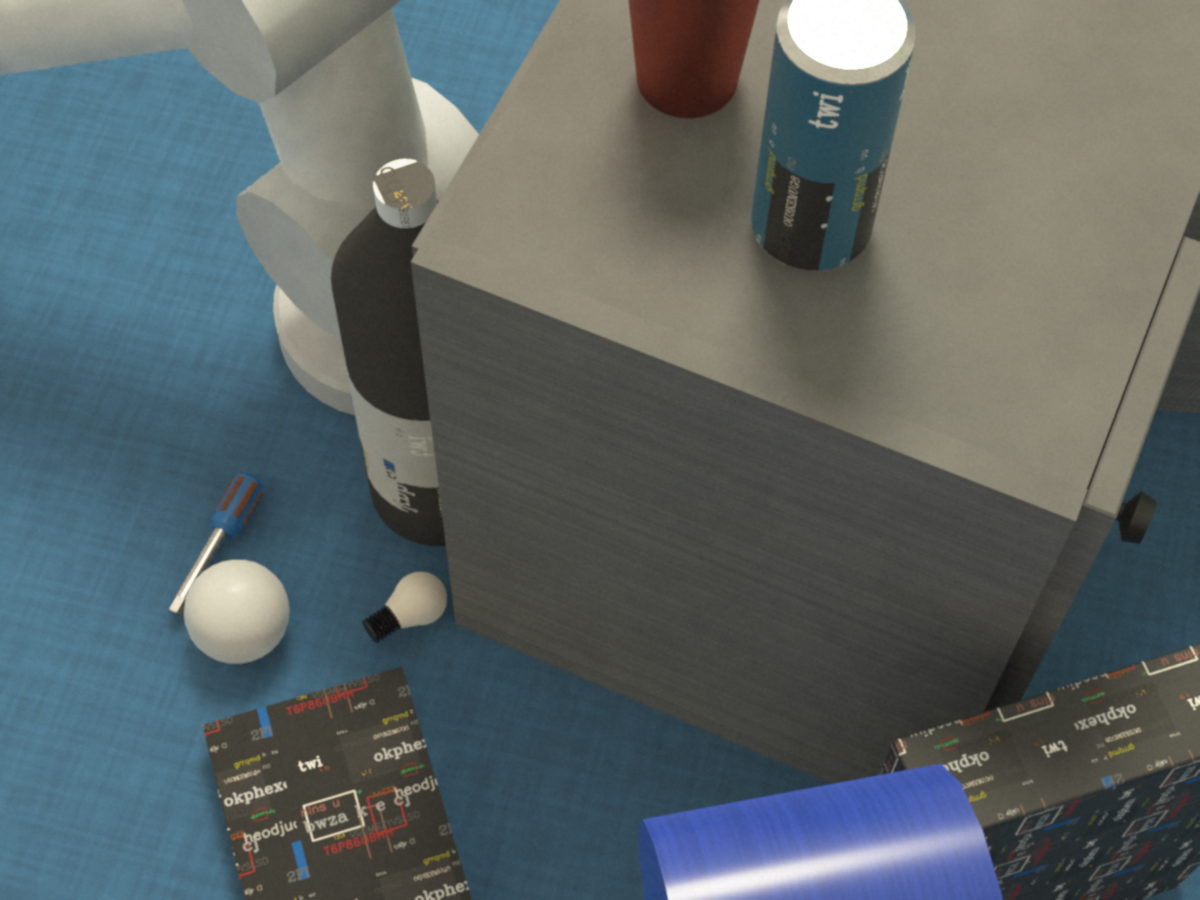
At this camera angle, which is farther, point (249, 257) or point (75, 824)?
point (249, 257)

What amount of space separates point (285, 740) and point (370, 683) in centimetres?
5.8

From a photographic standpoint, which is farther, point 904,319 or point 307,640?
point 307,640

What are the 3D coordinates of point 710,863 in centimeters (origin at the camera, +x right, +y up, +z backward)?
(3.9, -14.5, -70.4)

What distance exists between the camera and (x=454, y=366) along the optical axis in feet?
3.06

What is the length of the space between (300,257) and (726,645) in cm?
33.5

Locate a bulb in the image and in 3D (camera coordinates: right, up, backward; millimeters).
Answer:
(408,606), at (-113, -92, -1183)

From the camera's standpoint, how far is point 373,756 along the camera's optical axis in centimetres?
113.5

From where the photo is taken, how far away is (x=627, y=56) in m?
0.93

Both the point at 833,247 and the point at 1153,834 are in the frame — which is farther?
the point at 1153,834

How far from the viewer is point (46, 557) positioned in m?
1.23

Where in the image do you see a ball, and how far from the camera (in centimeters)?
[236, 611], 114.7 centimeters

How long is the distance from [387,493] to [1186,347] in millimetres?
489

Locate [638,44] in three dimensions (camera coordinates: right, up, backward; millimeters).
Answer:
(17, 178, -881)

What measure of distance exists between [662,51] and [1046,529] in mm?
261

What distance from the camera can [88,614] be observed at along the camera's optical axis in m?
1.21

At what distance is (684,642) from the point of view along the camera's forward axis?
1.08 m

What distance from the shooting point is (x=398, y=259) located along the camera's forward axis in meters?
1.00

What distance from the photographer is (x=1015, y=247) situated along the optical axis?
0.88 meters
